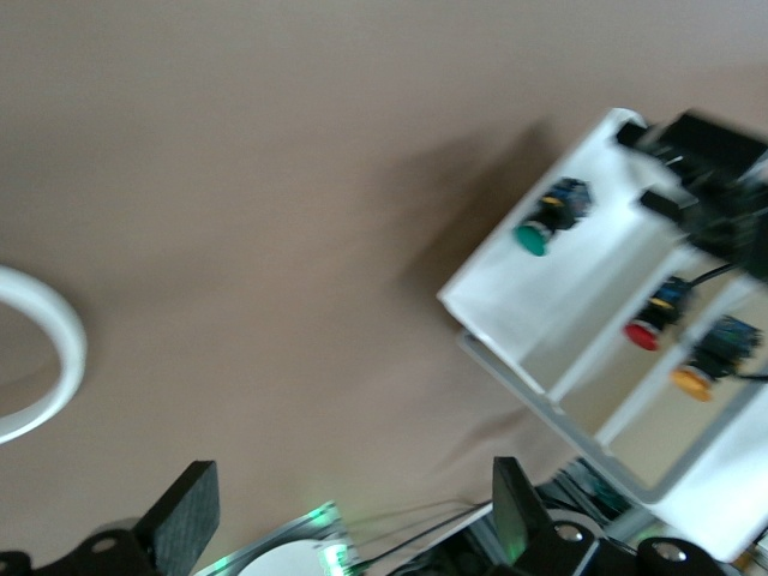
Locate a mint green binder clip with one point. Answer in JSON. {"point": null}
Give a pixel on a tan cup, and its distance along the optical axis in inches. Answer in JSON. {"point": null, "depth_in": null}
Relative to the hand, does the button at column 545, row 219 fall on the left or right? Answer in JSON. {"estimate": "right"}
